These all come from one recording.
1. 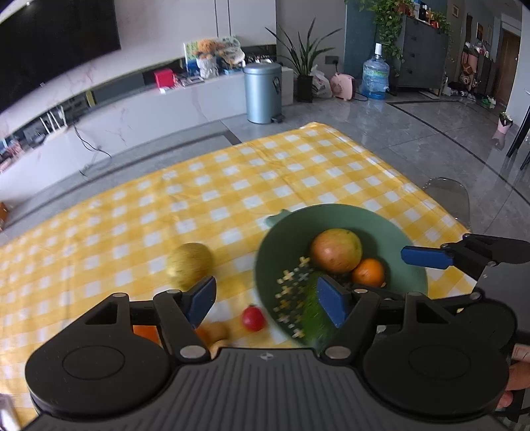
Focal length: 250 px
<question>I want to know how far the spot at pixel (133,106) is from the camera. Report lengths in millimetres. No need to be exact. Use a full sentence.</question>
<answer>The depth of the spot at pixel (133,106) is 1285mm.</answer>
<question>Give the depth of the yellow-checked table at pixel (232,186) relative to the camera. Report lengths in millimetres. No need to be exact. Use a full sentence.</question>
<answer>The z-distance from the camera to the yellow-checked table at pixel (232,186) is 467mm.</answer>
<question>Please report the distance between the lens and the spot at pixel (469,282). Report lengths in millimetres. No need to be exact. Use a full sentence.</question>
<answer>Seen from the camera, the spot at pixel (469,282) lies at a depth of 292mm.</answer>
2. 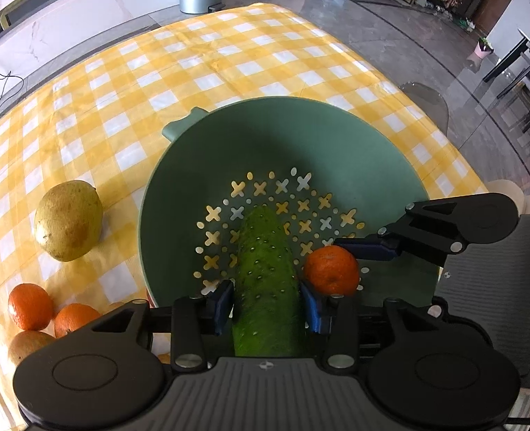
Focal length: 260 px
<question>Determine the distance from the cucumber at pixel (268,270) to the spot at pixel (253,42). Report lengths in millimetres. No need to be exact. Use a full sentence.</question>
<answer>The distance of the cucumber at pixel (268,270) from the spot at pixel (253,42) is about 357mm.</answer>
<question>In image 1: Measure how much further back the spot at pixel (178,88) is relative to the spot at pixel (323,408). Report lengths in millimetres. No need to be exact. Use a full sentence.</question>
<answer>Seen from the camera, the spot at pixel (178,88) lies further off than the spot at pixel (323,408) by about 1333mm.</answer>
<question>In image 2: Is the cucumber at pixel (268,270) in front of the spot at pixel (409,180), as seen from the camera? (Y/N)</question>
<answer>Y</answer>
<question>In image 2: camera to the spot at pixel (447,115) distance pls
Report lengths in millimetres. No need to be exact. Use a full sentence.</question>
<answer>Seen from the camera, the spot at pixel (447,115) lies at a depth of 573mm.</answer>
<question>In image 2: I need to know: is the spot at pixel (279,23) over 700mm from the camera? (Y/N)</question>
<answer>N</answer>
